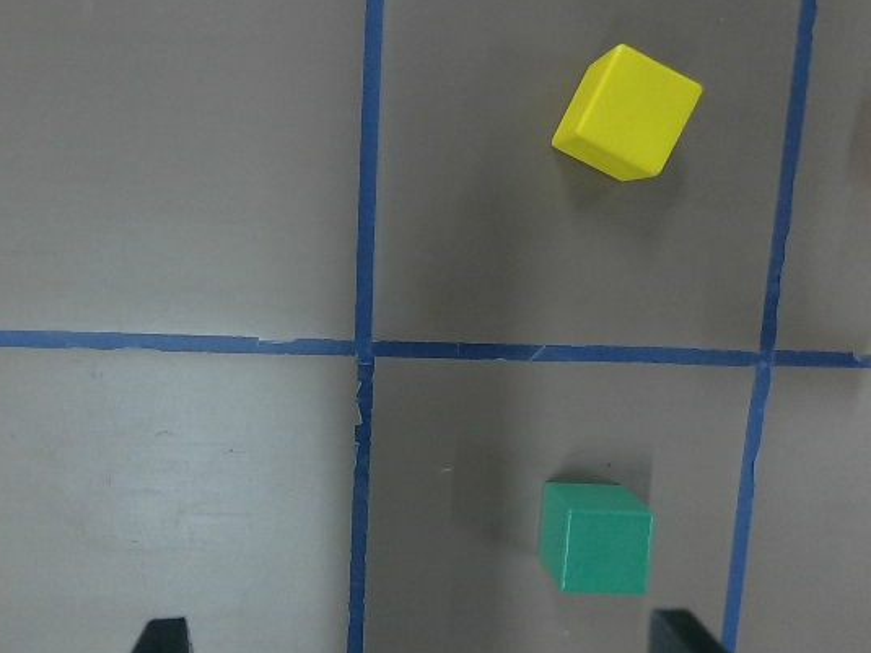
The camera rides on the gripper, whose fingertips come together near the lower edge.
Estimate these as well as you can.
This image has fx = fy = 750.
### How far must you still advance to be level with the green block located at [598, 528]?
25.4 cm.

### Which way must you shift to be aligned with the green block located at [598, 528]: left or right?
Right.

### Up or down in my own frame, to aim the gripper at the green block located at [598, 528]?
Down.

